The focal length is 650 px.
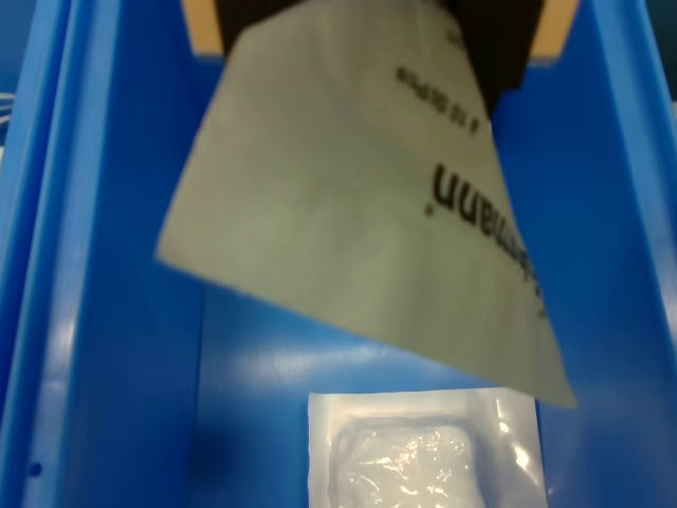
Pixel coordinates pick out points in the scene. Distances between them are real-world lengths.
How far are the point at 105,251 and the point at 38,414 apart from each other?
0.043 meters

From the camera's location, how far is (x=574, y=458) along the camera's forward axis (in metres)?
0.212

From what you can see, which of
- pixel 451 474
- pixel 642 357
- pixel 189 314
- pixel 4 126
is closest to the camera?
pixel 642 357

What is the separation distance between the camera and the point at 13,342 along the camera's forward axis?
14.2cm

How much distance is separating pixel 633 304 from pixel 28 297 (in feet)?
0.470

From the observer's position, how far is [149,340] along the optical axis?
196 millimetres

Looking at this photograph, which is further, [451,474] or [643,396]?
[451,474]

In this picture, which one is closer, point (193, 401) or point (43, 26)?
point (43, 26)

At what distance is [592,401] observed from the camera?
196 mm

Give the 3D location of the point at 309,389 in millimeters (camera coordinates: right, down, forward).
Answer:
(-13, 54, 255)

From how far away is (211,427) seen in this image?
0.821 feet

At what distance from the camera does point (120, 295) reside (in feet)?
0.564

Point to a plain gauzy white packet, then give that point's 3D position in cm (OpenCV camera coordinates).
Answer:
(423, 455), at (2.7, 6.7, 21.6)

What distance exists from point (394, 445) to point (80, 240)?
122mm

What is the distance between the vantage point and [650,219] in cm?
15.5

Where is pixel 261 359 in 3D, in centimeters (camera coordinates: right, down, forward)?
(-3.2, 4.3, 26.2)

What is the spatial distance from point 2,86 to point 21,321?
0.173 metres

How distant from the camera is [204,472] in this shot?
24.3 centimetres
